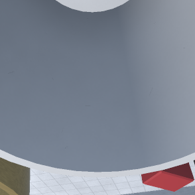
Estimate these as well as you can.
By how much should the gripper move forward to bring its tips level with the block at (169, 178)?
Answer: Roughly 3.8 centimetres ahead of the tips.
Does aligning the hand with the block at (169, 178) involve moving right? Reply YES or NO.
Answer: YES
